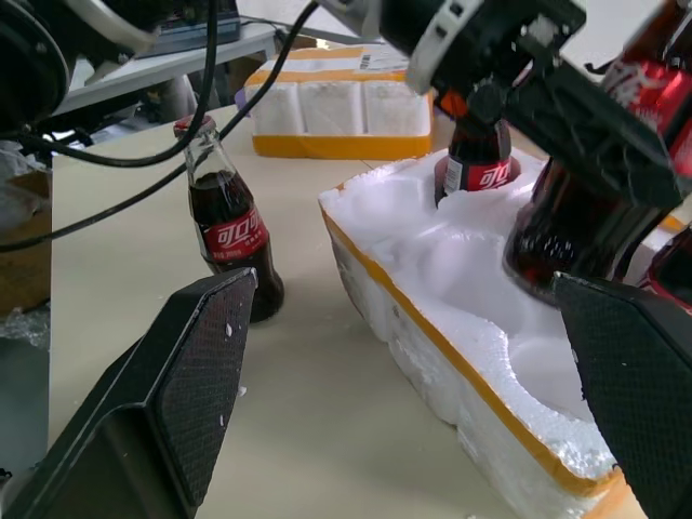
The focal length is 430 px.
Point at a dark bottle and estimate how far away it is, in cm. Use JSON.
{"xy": [477, 164], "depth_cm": 32.1}
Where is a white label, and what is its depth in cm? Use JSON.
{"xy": [455, 170], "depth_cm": 33.3}
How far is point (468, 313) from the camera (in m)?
0.232
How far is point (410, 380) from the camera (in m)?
0.300
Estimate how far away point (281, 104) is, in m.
0.546
